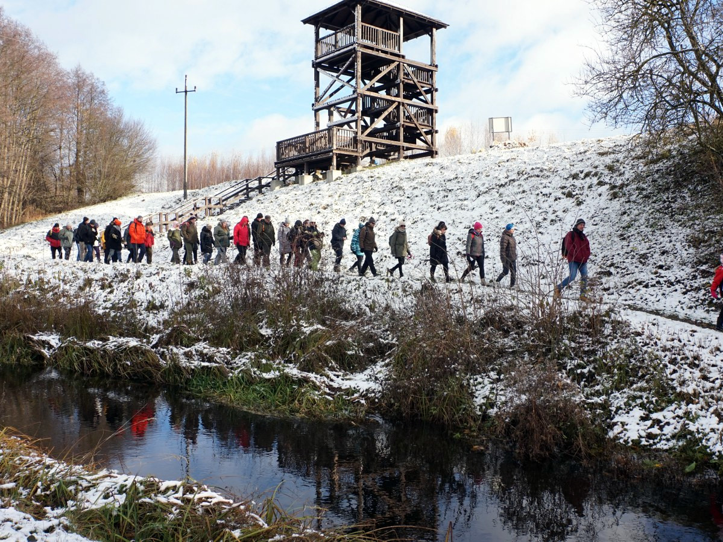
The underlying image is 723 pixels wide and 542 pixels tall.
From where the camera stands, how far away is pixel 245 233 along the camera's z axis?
17.3 meters

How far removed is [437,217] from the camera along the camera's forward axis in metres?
21.7

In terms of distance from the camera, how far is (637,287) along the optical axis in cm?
1421

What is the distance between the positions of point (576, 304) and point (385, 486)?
5495 mm

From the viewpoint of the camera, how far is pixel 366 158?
104 ft

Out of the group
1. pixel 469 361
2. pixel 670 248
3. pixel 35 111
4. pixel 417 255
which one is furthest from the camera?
pixel 35 111

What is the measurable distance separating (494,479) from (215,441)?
4.05 meters

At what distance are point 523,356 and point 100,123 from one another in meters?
41.5

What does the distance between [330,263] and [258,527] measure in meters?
13.5

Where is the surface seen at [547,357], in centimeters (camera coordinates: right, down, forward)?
(313, 145, 998)

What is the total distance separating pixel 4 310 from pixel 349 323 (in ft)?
28.1

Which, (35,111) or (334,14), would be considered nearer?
(334,14)

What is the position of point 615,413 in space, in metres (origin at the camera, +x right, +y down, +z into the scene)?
(3.72, 2.09, 8.64)

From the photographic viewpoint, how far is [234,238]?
56.5 feet

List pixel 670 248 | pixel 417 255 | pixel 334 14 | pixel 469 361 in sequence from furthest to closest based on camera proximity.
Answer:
pixel 334 14, pixel 417 255, pixel 670 248, pixel 469 361

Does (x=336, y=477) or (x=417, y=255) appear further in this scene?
(x=417, y=255)

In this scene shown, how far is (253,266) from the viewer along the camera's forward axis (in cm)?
1338

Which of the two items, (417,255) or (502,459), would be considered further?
(417,255)

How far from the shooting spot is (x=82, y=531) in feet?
15.5

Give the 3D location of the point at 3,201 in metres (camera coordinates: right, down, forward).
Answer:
(-20.94, -4.07, 36.11)

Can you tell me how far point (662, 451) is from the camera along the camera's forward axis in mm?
7857

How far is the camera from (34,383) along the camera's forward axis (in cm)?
1197

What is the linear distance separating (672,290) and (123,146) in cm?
4233
